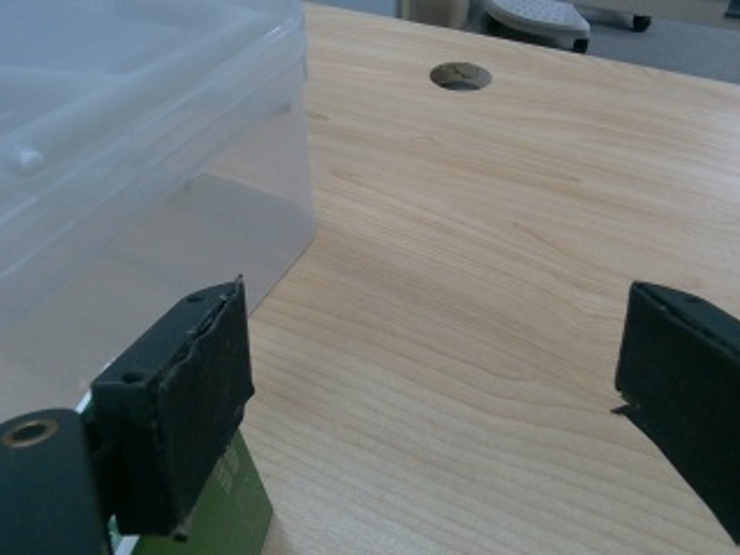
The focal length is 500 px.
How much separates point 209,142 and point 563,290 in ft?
0.570

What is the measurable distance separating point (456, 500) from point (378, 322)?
3.37 inches

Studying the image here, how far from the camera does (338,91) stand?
1.263 feet

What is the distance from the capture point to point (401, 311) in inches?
9.39

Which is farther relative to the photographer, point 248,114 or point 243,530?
point 248,114

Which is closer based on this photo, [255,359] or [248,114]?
[248,114]

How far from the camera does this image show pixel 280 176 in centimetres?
22.9

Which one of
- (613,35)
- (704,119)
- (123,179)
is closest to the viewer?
(123,179)

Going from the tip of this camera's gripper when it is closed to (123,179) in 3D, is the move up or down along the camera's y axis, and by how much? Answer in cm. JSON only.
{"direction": "up", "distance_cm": 3.5}

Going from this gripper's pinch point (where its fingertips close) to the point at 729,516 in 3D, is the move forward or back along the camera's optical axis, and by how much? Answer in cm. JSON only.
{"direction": "back", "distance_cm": 4.3}

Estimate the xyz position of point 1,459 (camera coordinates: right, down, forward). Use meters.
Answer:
(-0.041, 0.020, 0.057)

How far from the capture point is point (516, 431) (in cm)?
19.6

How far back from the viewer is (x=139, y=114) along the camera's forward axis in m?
0.148

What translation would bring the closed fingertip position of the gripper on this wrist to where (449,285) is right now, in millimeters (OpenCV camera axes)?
(26, -2, 137)

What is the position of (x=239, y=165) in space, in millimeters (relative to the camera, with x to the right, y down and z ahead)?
(-51, -44, 200)

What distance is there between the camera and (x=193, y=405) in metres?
0.073

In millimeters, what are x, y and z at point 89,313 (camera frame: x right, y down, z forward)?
(-88, 11, 160)

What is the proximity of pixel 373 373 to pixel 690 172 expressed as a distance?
9.55 inches

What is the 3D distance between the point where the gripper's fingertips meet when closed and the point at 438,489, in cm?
10.1

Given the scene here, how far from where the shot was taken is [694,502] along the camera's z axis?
17.5 cm

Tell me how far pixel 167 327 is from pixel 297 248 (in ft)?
0.598

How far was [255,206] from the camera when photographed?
0.218 metres

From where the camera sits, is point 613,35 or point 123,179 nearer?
point 123,179

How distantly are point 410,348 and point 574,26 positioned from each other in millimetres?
1821

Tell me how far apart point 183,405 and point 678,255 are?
26.7 cm

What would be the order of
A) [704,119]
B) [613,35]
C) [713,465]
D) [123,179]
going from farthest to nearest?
[613,35], [704,119], [123,179], [713,465]

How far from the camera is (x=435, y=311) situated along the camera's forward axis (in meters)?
0.238
